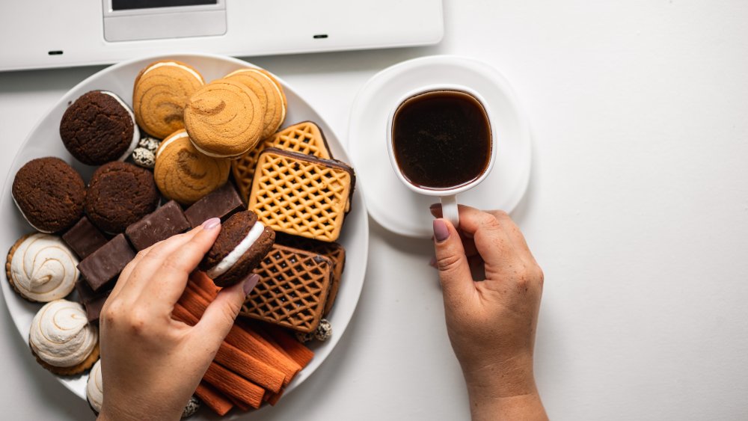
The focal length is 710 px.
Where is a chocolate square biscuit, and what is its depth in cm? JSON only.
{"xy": [290, 289], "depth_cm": 54.3}
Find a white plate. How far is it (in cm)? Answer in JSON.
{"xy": [376, 158], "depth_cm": 59.0}
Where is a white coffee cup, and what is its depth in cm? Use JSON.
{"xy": [439, 191], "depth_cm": 52.8}
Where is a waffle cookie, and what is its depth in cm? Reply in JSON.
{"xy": [301, 194], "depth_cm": 55.0}
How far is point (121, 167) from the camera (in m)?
0.549
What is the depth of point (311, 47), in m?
0.582
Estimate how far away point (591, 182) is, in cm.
61.9
